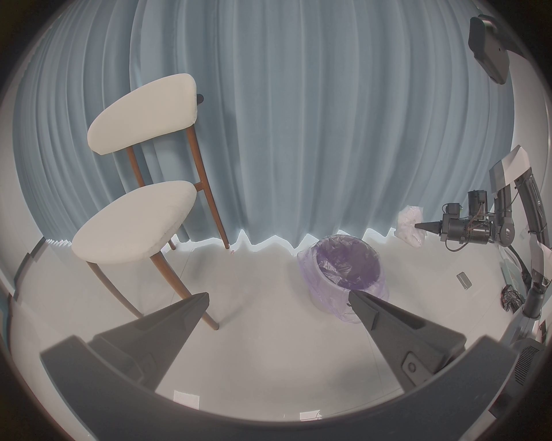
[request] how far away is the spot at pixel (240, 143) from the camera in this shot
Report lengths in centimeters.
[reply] 47.2 cm.
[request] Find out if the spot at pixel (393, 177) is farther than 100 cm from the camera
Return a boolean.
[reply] False
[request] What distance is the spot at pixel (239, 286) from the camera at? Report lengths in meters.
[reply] 0.618 m.
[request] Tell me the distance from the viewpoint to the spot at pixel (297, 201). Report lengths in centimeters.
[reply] 60.1 cm.
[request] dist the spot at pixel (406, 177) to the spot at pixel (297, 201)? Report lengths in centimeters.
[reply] 58.3 cm.
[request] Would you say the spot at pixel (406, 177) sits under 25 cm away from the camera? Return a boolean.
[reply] False
